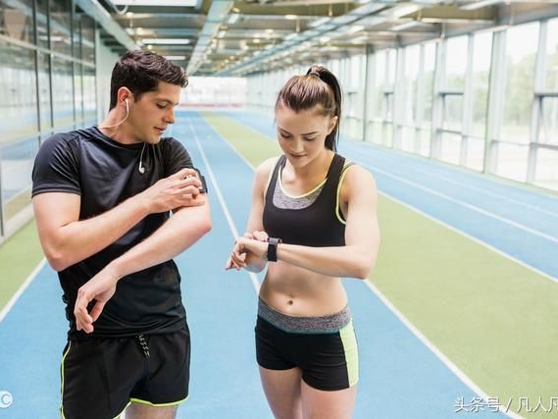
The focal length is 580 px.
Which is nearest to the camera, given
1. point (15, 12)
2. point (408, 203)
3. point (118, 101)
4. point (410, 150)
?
point (118, 101)

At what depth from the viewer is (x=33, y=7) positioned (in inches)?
347

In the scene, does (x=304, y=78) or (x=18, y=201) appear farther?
(x=18, y=201)

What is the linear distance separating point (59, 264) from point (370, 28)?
15572 mm

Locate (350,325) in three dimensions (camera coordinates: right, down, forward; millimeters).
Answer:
(260, 421, 2113)

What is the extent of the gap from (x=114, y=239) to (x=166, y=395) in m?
0.58

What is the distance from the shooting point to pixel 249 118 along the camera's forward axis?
3952 cm

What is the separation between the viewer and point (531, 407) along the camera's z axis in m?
3.69

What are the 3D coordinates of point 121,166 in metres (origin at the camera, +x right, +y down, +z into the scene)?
(-0.49, -0.13, 1.78)

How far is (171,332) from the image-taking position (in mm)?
1865

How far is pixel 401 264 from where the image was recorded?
261 inches

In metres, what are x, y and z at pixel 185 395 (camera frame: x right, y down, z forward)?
(-0.31, 0.62, 1.93)

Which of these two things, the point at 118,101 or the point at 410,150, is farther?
the point at 410,150

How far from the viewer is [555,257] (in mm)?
7000

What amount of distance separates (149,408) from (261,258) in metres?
0.61

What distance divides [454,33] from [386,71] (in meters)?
5.76

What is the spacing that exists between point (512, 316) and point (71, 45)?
10.4 m

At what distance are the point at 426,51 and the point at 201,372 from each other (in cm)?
1586

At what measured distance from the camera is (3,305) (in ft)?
17.3

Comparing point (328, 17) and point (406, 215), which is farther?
point (328, 17)

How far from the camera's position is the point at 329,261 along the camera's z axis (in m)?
1.82

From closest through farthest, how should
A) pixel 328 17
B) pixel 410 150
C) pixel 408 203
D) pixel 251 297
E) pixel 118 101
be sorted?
pixel 118 101 → pixel 251 297 → pixel 408 203 → pixel 328 17 → pixel 410 150

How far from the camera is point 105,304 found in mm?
1770
